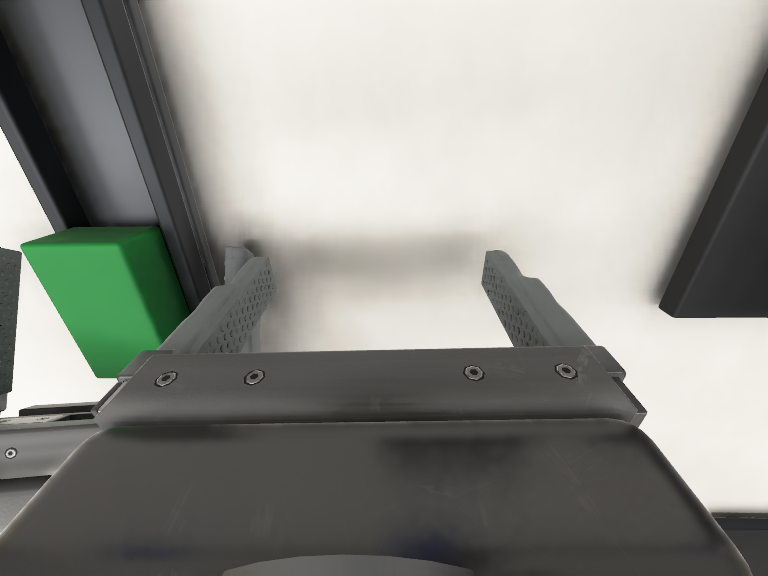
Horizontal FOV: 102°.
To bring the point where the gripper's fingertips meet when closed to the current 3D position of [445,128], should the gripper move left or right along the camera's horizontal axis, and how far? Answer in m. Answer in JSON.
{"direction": "right", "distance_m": 0.034}

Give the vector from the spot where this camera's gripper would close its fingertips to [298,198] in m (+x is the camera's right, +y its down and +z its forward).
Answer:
(-0.044, -0.040, 0.007)

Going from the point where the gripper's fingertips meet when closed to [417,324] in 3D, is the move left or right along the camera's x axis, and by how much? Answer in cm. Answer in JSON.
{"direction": "right", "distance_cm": 2.6}

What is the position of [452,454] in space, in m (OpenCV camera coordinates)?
(0.012, 0.029, 0.054)

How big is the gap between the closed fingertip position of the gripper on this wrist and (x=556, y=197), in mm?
105

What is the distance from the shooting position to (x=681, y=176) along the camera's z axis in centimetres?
16.2

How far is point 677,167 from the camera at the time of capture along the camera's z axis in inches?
6.30

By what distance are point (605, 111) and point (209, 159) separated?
0.200 m

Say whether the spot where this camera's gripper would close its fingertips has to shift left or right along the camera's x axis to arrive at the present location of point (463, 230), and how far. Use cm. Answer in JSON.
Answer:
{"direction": "right", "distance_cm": 4.9}

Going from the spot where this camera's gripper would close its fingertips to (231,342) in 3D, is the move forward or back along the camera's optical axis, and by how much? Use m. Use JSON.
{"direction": "back", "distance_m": 0.045}

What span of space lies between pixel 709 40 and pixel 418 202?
0.470ft

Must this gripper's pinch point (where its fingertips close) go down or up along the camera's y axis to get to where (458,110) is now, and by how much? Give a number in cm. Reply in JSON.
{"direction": "up", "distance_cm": 7.7}

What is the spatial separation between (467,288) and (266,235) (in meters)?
0.126

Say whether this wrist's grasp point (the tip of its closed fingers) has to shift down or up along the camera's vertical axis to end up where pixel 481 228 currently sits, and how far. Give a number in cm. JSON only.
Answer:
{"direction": "up", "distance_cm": 2.5}

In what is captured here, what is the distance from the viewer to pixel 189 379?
0.071 meters

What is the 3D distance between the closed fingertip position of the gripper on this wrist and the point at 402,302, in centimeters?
4.4

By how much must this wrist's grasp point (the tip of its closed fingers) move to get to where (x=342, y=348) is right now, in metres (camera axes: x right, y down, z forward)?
(-0.026, 0.052, 0.055)

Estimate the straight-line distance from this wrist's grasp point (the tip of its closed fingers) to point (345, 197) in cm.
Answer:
4.5

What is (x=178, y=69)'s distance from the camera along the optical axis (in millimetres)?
145

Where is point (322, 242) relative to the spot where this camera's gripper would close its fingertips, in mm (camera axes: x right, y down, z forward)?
(-33, -18, 19)
